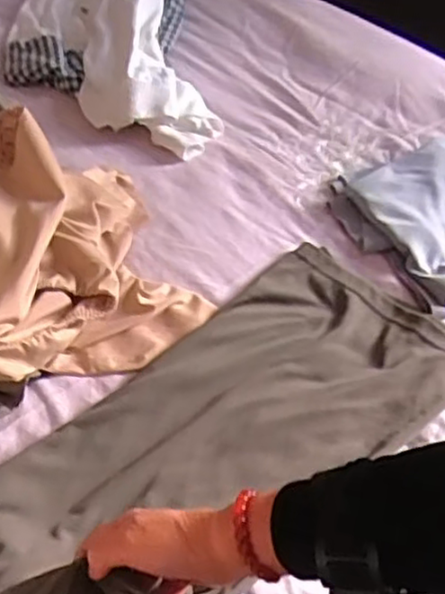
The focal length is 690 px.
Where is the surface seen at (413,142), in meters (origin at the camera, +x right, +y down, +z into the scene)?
(0.260, -0.208, 1.007)

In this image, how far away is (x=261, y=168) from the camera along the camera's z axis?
942mm

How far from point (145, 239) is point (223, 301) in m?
0.126

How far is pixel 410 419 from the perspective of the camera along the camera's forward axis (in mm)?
662

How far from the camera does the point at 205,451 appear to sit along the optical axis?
2.154 ft

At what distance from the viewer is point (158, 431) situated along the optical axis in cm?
66.9

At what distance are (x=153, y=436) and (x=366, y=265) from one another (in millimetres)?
340

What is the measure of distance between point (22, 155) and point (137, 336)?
239mm

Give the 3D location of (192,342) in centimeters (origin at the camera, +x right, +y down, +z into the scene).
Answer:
(-3.2, 4.8, 73.1)

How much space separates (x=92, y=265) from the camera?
73.8cm

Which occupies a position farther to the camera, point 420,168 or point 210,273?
point 420,168

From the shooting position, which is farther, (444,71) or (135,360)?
(444,71)

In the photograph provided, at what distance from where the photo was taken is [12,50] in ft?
3.668

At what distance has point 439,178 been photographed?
2.962ft

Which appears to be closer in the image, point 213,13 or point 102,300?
point 102,300

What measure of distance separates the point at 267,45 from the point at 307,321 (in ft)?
1.816

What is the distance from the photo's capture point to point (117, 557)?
424mm

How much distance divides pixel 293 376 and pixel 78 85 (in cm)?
57.2

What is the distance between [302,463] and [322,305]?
0.213 m

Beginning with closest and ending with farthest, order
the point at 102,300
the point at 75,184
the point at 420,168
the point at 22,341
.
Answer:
the point at 22,341, the point at 102,300, the point at 75,184, the point at 420,168

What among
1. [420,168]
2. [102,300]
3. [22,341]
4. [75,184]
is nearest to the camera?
[22,341]

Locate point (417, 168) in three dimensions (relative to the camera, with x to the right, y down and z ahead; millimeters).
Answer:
(240, -156, 907)

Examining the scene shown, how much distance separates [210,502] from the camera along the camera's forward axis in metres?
0.612
